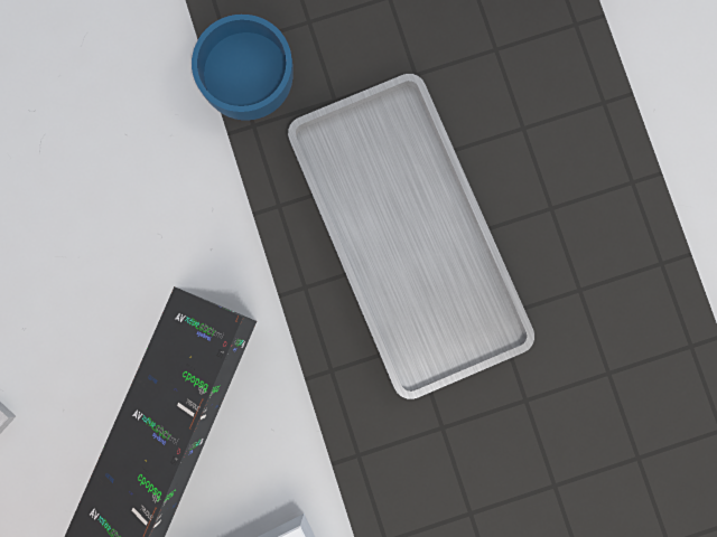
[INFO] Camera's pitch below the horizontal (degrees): 85
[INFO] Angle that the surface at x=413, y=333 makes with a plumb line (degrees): 90
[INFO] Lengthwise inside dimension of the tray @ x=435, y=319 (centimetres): 15
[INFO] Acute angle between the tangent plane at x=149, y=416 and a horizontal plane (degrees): 49
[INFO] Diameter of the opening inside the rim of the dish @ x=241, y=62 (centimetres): 5
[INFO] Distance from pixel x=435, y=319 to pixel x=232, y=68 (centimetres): 17
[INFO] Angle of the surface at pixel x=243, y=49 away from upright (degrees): 90
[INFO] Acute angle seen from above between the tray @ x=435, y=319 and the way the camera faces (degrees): 23
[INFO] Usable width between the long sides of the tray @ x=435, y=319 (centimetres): 7
